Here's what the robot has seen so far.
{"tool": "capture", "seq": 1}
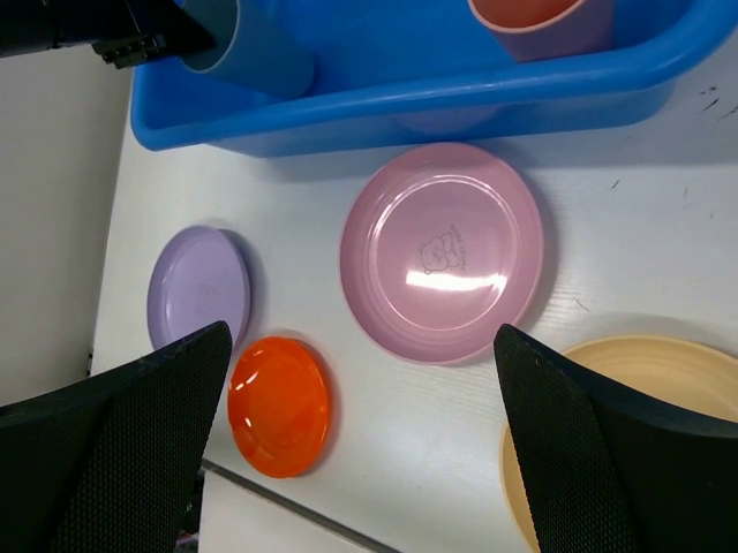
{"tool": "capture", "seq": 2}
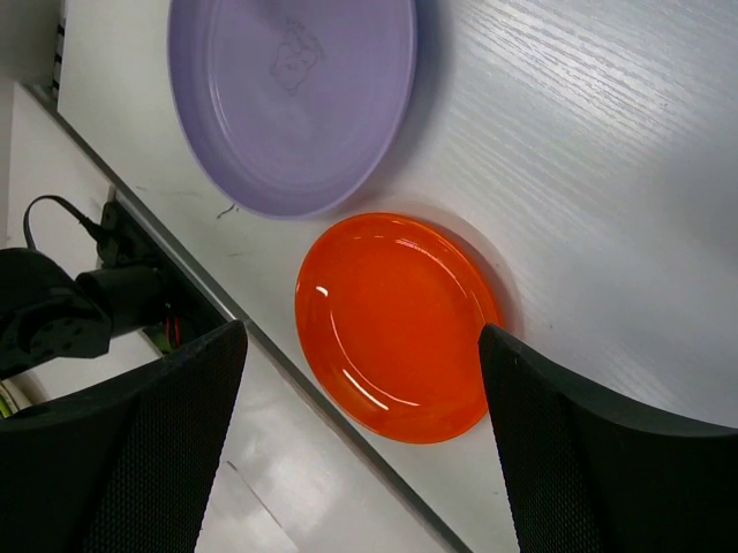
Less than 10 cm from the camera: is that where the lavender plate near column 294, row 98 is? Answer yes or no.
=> No
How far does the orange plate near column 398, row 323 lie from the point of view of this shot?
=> The depth is 28.9 cm.
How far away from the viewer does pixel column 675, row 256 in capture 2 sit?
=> Close to 20.6 cm.
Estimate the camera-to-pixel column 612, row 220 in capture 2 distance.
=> Pixel column 612, row 220 in capture 2 sits about 21.6 cm away.
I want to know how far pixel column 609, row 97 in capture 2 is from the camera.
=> Depth: 20.5 cm.
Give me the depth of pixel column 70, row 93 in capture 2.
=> About 44.7 cm from the camera.
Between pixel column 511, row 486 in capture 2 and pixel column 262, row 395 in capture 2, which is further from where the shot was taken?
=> It's pixel column 262, row 395 in capture 2.
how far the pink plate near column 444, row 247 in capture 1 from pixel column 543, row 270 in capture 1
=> Around 9.1 cm, point to point.
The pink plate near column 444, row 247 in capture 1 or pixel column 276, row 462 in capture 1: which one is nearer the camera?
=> The pink plate near column 444, row 247 in capture 1 is closer to the camera.
